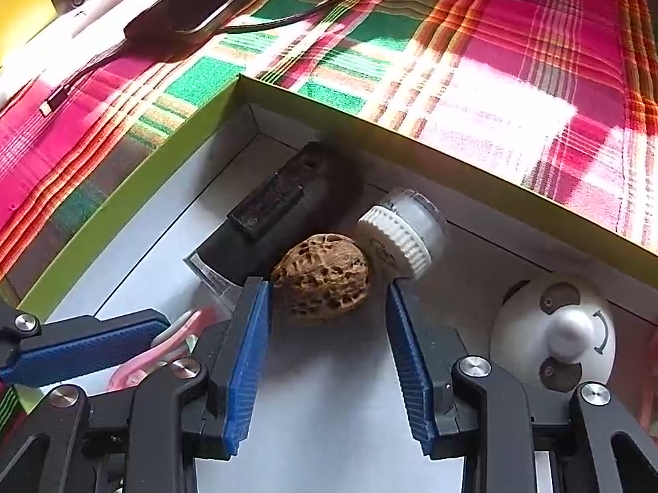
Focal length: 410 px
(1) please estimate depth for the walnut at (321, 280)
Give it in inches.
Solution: 4.5 in
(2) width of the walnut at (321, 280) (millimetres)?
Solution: 28 mm
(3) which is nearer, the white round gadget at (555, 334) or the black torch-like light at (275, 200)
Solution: The white round gadget
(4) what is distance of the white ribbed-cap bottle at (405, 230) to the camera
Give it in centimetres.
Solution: 12.0 cm
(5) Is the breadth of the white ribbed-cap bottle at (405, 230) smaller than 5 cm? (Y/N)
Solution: Y
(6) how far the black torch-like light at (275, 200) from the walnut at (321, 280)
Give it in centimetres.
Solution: 3.5 cm
